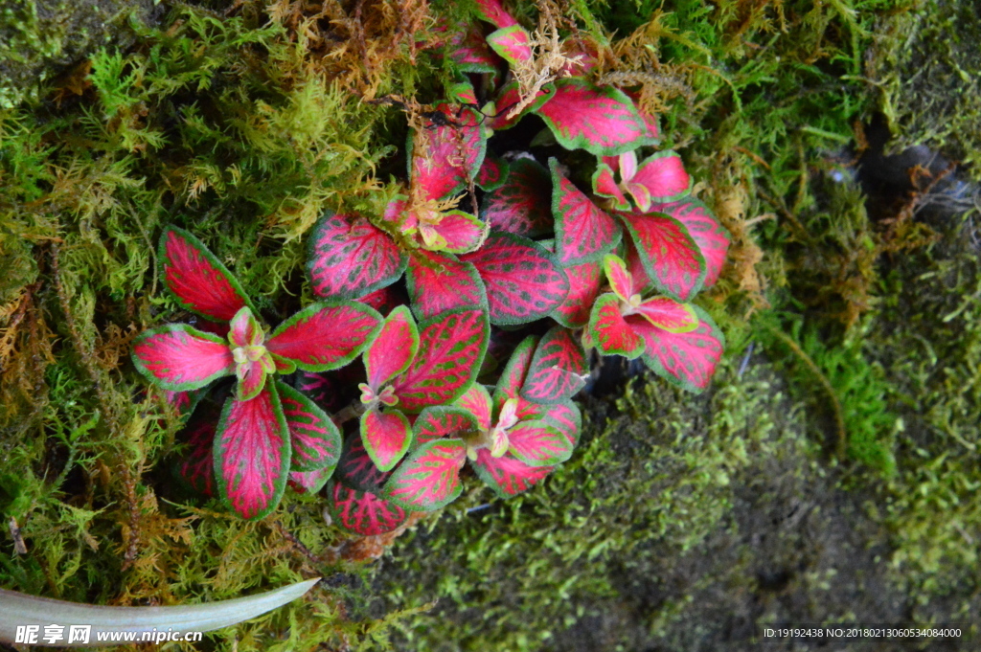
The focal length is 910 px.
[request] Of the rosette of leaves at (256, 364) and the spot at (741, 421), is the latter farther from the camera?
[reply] Yes
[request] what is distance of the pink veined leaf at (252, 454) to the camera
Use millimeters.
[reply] Its depth is about 256 mm.
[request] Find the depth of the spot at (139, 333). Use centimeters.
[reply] It's roughly 25.8 cm from the lens.
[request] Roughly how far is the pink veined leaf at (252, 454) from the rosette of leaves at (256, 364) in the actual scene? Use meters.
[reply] Estimated: 0.025 m.
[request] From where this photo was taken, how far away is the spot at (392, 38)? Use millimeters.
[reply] 258 mm, roughly.
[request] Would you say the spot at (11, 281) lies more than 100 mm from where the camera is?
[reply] Yes
